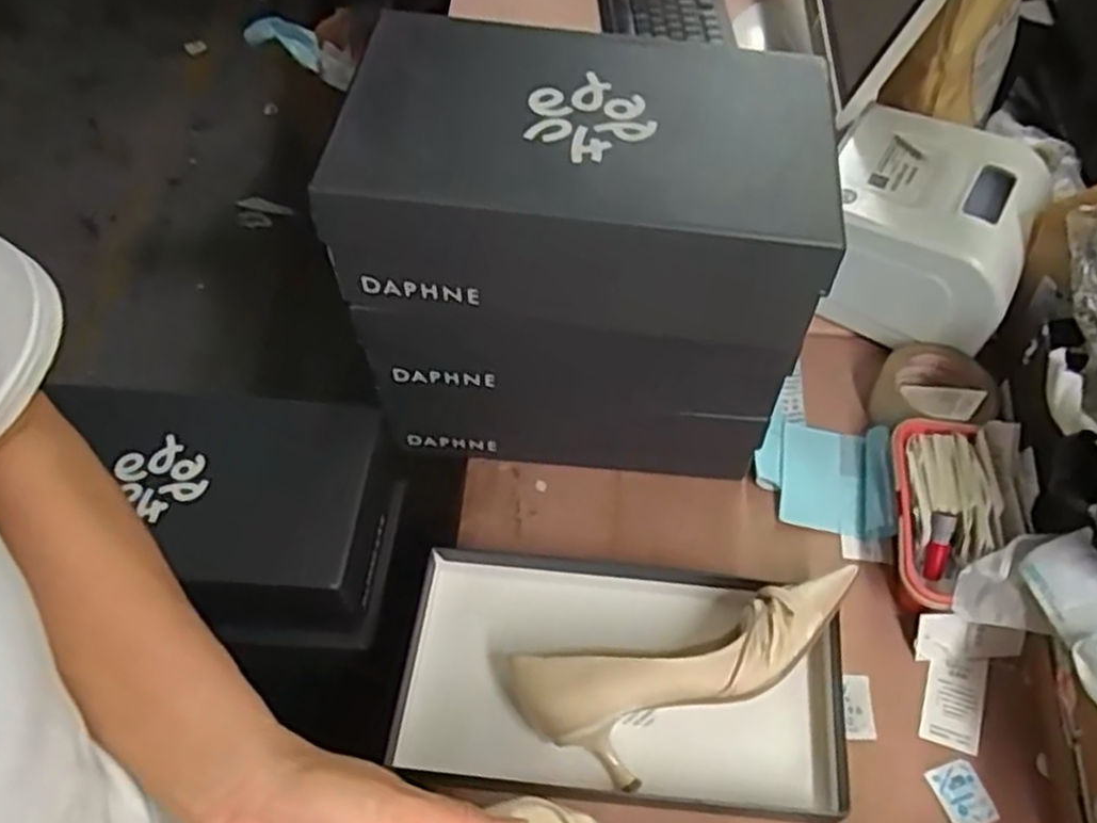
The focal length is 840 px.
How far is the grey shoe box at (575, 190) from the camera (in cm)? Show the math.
Opposite edges: (315, 170), (843, 247)
Real span ≈ 34.2 cm
Span in the image = √((843 − 315)² + (247 − 170)²) = 534 px
Distance = focal length × real span ÷ span in the image = 840 × 34.2 ÷ 534 = 53.8 cm
